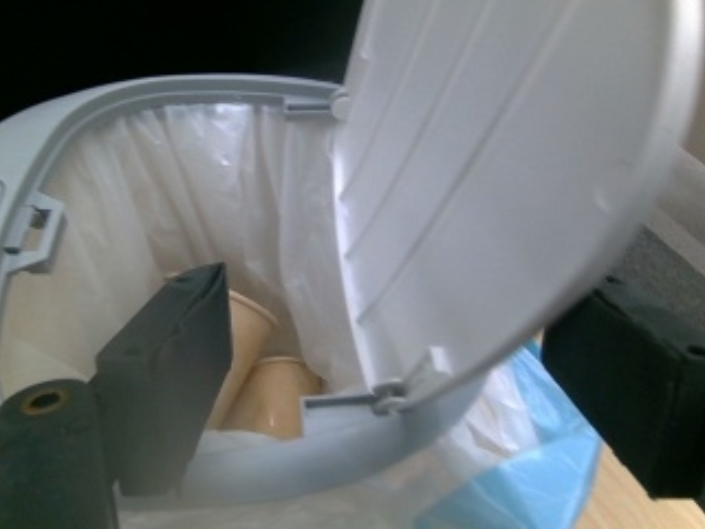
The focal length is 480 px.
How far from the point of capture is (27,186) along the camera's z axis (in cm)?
17.9

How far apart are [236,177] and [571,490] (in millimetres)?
205

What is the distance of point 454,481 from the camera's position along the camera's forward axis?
13.5 cm

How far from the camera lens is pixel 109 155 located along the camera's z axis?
0.751 ft

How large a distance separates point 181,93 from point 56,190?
73 mm

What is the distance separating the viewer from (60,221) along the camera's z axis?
0.179 m

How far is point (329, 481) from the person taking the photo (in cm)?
13.4

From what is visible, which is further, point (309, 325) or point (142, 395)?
point (309, 325)

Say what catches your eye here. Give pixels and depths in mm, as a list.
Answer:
- white bag (210, 199): 264 mm

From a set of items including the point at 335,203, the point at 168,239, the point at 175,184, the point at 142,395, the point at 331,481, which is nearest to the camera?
the point at 142,395

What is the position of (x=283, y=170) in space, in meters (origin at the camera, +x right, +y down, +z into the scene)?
(-0.037, -0.050, 0.253)

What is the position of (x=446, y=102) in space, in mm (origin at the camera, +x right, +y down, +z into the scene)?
(28, -48, 143)

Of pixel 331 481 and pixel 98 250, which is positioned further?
pixel 98 250

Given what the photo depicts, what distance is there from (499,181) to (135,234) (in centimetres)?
21.1

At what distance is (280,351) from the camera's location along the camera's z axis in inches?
12.01

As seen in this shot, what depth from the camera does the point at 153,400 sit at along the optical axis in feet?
0.223

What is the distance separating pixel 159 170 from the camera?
0.248 meters

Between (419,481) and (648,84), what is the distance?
0.382 feet
